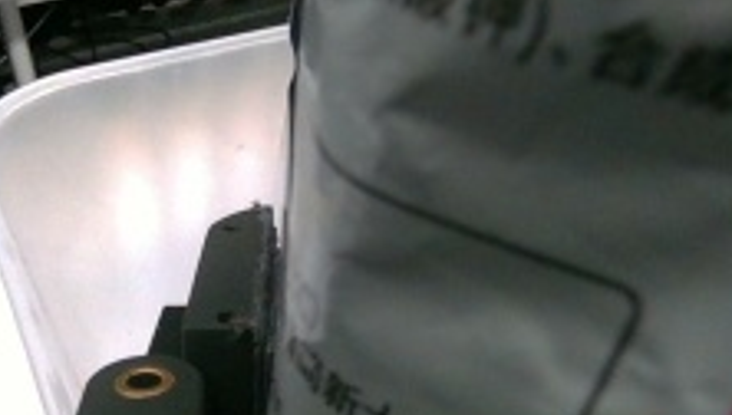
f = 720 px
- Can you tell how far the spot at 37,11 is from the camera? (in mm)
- Roughly 1635 millimeters from the viewpoint.
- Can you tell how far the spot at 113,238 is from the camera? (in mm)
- Roughly 155 millimeters from the viewpoint.
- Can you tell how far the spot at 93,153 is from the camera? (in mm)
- Roughly 143 millimeters from the viewpoint.
